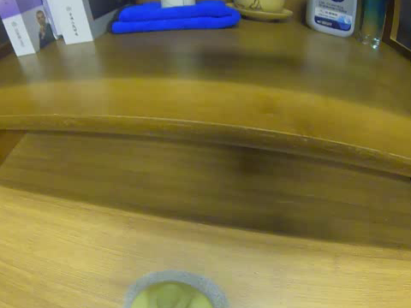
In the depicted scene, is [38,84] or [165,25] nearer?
[38,84]

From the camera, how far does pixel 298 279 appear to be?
17.7cm

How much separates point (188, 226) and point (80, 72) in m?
0.164

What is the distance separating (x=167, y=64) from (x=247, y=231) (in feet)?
0.509

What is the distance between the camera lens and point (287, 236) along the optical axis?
0.204 metres

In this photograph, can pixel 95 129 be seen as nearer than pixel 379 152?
No

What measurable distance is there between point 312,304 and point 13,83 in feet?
1.035

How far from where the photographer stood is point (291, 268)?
7.25 inches

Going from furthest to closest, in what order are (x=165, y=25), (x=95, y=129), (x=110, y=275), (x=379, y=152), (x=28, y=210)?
1. (x=165, y=25)
2. (x=28, y=210)
3. (x=110, y=275)
4. (x=95, y=129)
5. (x=379, y=152)

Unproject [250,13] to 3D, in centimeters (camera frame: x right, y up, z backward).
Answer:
(6.3, 20.1, -30.5)

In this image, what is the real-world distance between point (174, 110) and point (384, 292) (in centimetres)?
22.0

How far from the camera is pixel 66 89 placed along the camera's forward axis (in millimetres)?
174

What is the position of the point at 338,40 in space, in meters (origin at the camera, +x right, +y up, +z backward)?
(0.164, 0.165, -0.286)

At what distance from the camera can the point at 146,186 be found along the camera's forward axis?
0.788 ft

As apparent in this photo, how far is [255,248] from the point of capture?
0.196m

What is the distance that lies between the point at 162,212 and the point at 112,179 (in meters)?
0.064

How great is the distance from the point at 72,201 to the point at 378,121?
0.252m

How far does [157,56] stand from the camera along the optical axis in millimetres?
210

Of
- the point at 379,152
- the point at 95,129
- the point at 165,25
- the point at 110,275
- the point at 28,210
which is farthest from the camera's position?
the point at 165,25

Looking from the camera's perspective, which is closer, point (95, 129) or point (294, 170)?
point (95, 129)

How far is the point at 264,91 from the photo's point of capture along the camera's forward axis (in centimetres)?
16.5

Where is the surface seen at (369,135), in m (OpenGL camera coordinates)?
(0.091, 0.016, -0.137)

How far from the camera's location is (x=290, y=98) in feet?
0.526
